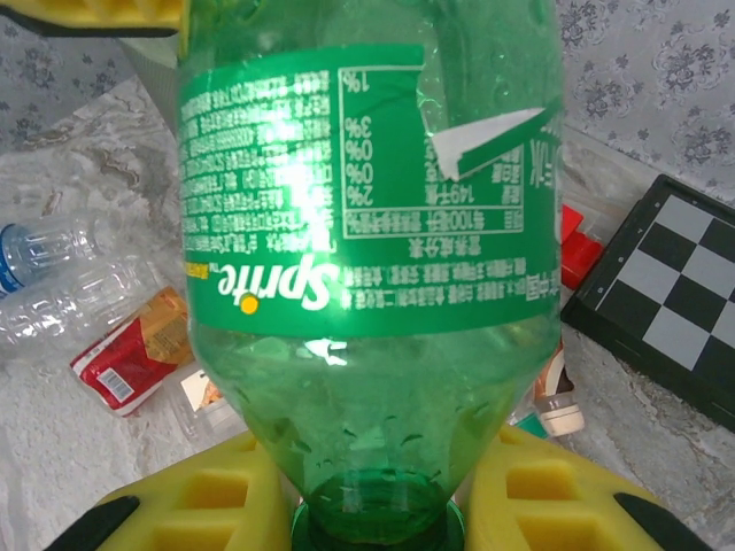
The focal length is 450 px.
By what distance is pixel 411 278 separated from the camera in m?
0.052

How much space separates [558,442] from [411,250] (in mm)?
359

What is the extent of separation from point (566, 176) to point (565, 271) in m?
0.137

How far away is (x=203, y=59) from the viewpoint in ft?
0.191

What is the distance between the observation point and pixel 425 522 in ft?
0.212

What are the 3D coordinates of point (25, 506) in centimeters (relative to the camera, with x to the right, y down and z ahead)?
(-25.7, 17.3, 33.3)

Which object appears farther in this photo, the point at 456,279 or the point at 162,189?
the point at 162,189

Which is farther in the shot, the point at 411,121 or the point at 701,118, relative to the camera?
the point at 701,118

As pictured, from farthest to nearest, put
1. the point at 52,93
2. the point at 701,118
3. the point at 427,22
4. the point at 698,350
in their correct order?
the point at 52,93 > the point at 701,118 > the point at 698,350 > the point at 427,22

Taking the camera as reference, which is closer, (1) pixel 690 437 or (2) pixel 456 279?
(2) pixel 456 279

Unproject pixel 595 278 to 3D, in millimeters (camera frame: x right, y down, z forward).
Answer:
(192, 2, 379)

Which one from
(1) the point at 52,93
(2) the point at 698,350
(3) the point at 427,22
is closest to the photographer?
(3) the point at 427,22

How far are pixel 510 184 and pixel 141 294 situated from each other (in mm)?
432

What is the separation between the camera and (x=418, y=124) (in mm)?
49

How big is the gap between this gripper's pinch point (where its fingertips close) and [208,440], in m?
0.305

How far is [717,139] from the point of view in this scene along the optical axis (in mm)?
457

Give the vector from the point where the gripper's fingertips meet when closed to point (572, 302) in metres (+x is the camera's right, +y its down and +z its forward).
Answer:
(0.174, -0.013, 0.291)

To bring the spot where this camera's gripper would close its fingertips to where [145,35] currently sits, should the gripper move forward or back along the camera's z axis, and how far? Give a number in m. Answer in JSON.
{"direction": "forward", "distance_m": 0.029}

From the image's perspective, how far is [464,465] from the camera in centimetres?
6.8

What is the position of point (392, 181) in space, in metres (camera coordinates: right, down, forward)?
(0.003, -0.011, 0.050)

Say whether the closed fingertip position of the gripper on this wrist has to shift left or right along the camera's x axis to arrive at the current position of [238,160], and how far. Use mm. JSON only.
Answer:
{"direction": "left", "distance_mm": 17}

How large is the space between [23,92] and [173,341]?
442mm

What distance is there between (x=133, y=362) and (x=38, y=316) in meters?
0.147

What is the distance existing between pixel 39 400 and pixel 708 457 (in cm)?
54.3

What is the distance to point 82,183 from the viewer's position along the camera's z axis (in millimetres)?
492

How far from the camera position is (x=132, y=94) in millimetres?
564

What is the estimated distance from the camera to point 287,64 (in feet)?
0.168
